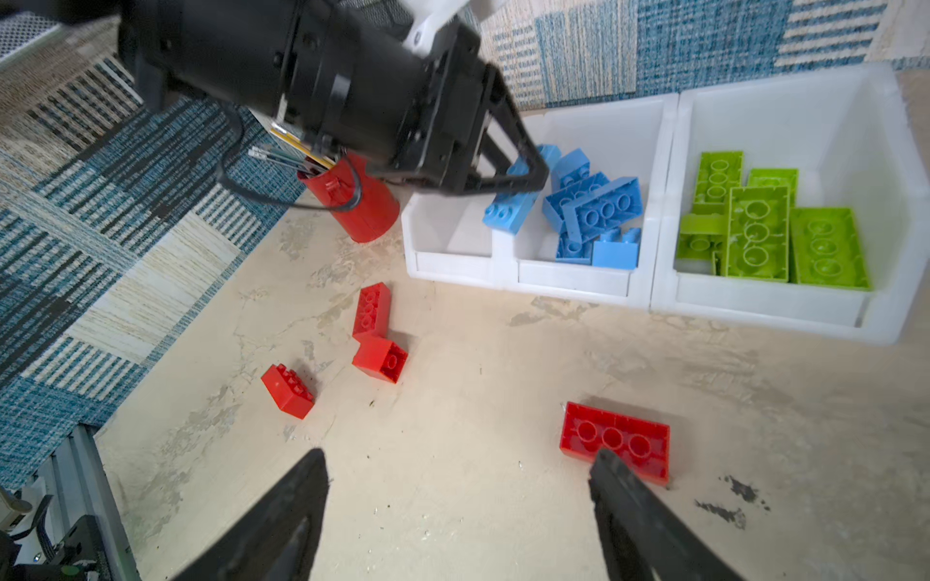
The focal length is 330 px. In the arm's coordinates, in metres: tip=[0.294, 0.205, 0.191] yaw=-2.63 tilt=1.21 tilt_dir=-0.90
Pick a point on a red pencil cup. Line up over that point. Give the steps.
Red pencil cup: at (365, 211)
Going straight down, the gripper lands at: (558, 536)
Error right in the picture ≈ -0.186 m
Error up in the picture ≈ 0.353 m
Picture right, in the arm's axes = (cos(yaw), sin(yaw)) = (cos(-2.63), sin(-2.63)) = (-0.872, -0.490)
Picture up, in the arm's axes = (-sin(yaw), cos(yaw)) = (0.490, -0.872)
Move = error right × picture right + error up × picture up = -0.186 × (-0.872, -0.490) + 0.353 × (0.490, -0.872) = (0.335, -0.217) m
Goal = tip + move = (0.294, 0.205) + (0.335, -0.217) = (0.629, -0.012) m
Length of the move = √(0.335² + (-0.217)²) = 0.399 m
Already lined up (within 0.02 m)? 0.399 ≥ 0.02, so no
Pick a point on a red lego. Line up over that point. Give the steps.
Red lego: at (614, 436)
Going straight down, the gripper lands at: (558, 536)
Error right in the picture ≈ 0.051 m
Error up in the picture ≈ 0.047 m
Picture right, in the arm's axes = (cos(yaw), sin(yaw)) = (cos(-2.63), sin(-2.63)) = (-0.872, -0.490)
Picture up, in the arm's axes = (-sin(yaw), cos(yaw)) = (0.490, -0.872)
Move = error right × picture right + error up × picture up = 0.051 × (-0.872, -0.490) + 0.047 × (0.490, -0.872) = (-0.021, -0.066) m
Goal = tip + move = (0.294, 0.205) + (-0.021, -0.066) = (0.273, 0.139) m
Length of the move = √((-0.021)² + (-0.066)²) = 0.069 m
Already lined up (within 0.02 m)? 0.069 ≥ 0.02, so no
